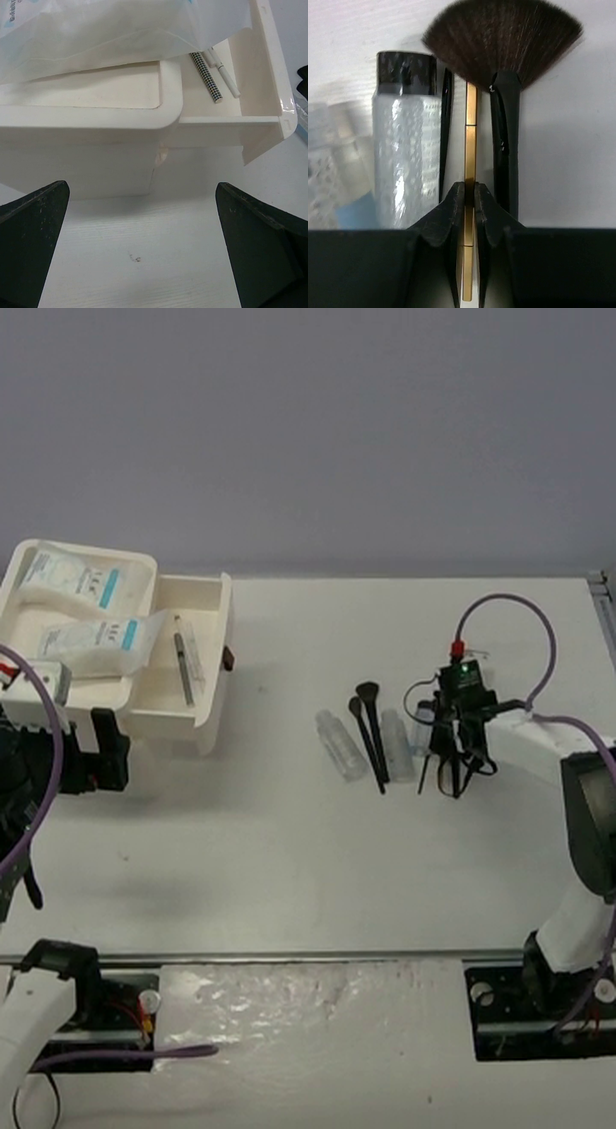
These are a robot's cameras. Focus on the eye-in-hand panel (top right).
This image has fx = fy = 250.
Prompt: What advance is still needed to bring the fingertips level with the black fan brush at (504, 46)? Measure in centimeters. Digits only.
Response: 4.1

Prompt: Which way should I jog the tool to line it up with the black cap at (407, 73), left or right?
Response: left

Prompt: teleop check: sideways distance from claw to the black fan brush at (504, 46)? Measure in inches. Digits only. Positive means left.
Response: -0.7

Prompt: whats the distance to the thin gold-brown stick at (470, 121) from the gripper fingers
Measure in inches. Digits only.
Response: 1.6

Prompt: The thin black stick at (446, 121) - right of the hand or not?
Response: nope

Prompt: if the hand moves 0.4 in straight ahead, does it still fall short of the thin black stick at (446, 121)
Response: yep

